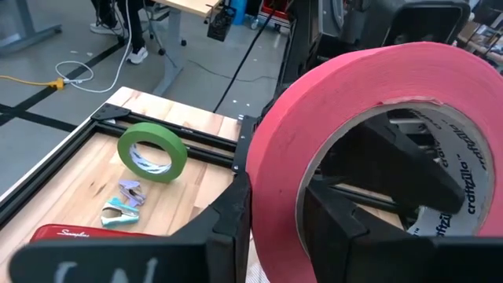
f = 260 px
Going by the image alone, is the green tape on the right or the left of the red roll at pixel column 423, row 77?
Options: left | right
Answer:
left
If someone dragged the green tape to the red roll, would that drag bring the object closer to the camera or farther from it?
Options: closer | farther
Answer:
closer
width of the green tape less than 7 cm?
Options: Yes | No
Answer:
No
